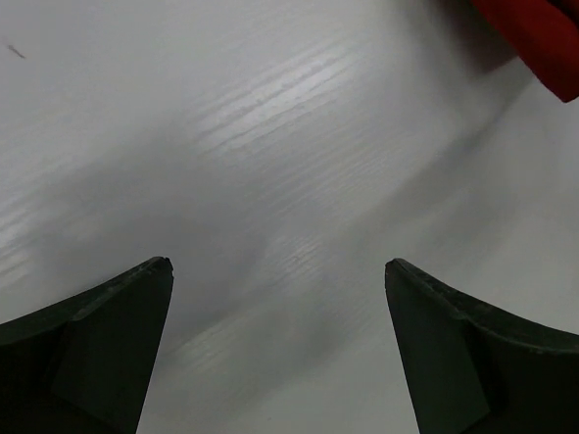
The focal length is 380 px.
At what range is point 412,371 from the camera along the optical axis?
0.383ft

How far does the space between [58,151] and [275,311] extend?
12.1 centimetres

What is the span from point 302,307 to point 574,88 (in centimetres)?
18.6

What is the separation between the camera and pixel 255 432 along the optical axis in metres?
0.192

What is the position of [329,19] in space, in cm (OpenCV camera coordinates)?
(2.1, -10.5, 20.4)

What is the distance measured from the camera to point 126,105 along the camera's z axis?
16.5 cm

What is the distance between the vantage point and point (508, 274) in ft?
0.880

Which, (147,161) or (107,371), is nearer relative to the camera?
(107,371)

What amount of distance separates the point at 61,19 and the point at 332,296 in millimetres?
177

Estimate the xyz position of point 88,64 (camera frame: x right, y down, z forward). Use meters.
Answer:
(-0.083, -0.063, 0.159)

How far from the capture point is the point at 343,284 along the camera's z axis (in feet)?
0.693

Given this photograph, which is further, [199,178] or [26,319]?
[199,178]

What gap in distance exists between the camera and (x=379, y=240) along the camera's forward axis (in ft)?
0.724

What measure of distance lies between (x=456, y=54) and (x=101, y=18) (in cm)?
20.3

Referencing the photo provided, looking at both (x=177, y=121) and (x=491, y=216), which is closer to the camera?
(x=177, y=121)

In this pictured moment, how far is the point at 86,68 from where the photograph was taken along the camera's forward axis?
0.159m

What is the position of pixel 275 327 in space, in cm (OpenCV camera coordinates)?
(-0.7, 5.7, 19.5)

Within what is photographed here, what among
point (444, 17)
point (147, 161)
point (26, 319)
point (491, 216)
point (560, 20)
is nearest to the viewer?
point (26, 319)

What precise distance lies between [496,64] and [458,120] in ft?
0.175

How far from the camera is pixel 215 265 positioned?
0.182 metres

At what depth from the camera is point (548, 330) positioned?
0.253ft

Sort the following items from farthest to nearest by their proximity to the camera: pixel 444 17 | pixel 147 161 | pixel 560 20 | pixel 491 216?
pixel 491 216
pixel 444 17
pixel 560 20
pixel 147 161

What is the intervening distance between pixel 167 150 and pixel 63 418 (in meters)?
0.118
